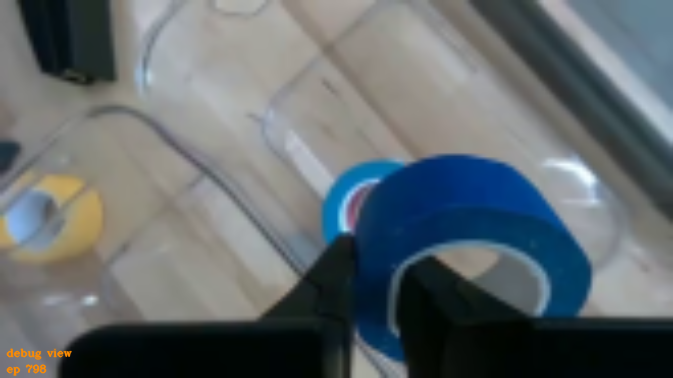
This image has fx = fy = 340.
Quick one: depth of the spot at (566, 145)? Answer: 8.4 in.
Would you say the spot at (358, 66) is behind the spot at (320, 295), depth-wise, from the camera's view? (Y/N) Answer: Y.
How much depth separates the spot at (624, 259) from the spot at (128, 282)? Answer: 1.4 in.
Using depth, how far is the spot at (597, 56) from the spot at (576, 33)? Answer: 0.7 in.
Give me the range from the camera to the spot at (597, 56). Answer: 8.1 in.
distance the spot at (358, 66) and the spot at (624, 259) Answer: 8.1 in.
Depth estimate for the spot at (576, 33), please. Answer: 8.2 in.
